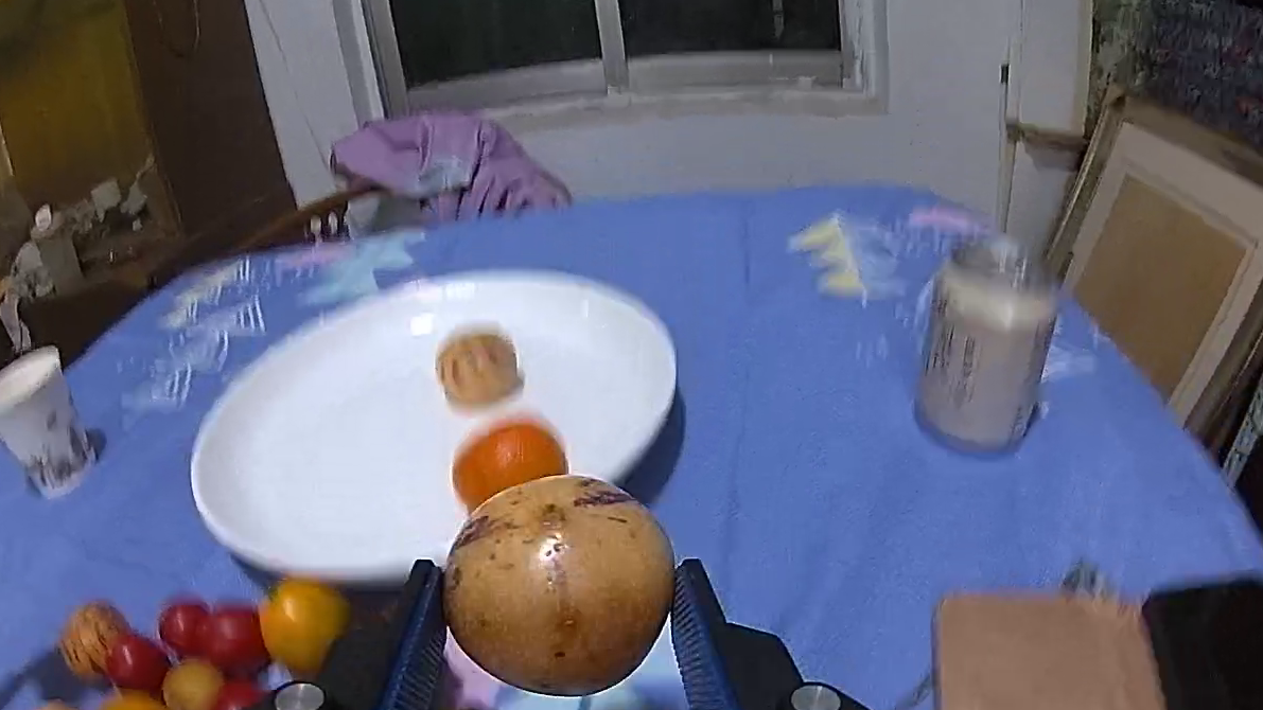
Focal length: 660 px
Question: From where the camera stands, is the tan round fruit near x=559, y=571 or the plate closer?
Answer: The tan round fruit

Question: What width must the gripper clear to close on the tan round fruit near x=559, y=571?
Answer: 0.040 m

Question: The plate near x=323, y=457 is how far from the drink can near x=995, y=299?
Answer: 0.340 m

